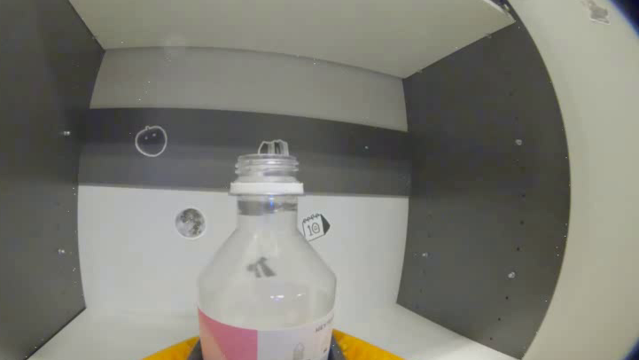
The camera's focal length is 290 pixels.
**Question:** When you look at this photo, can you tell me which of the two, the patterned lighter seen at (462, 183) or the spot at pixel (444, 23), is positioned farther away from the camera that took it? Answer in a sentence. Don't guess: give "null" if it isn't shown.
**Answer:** null

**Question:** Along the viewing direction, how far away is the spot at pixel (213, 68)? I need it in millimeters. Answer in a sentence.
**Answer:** The distance between the lens and the spot at pixel (213, 68) is 346 mm.

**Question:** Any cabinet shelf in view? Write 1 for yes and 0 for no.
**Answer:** 1

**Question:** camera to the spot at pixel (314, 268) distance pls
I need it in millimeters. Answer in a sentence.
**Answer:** The spot at pixel (314, 268) sits 108 mm from the camera.

